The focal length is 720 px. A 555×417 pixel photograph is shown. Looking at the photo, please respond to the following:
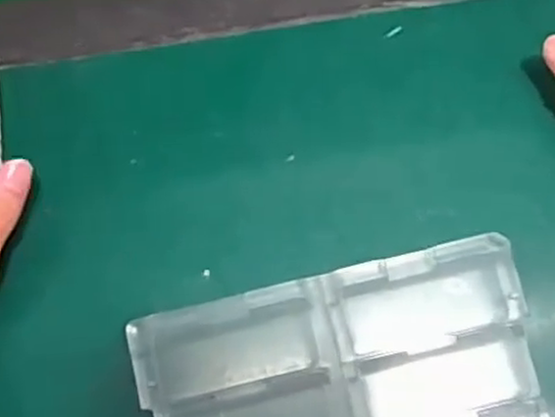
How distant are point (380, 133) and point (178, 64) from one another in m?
0.123

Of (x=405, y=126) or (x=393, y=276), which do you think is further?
(x=405, y=126)

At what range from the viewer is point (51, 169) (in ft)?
1.337

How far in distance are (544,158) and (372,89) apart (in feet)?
0.341

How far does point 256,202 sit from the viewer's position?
0.405 metres

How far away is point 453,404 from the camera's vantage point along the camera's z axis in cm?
35.6

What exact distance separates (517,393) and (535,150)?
0.135 meters

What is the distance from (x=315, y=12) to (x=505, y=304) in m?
0.201

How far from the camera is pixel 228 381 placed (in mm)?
365

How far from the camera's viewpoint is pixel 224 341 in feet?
1.211

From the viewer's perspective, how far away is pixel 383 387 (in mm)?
359

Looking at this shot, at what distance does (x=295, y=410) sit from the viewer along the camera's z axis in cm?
35.9

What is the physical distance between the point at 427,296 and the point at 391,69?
0.136 metres

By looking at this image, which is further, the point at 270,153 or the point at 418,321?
the point at 270,153

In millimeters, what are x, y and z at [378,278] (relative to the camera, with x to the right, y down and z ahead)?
(52, 36, 367)

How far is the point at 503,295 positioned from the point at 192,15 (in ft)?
0.793

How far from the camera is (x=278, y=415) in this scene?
0.359 m

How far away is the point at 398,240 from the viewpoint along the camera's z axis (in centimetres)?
39.3

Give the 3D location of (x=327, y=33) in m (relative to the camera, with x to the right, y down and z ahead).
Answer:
(0.029, -0.101, 0.428)

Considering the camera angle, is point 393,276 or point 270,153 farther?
point 270,153

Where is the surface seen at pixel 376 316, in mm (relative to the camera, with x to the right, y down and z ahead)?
(51, 55, 366)
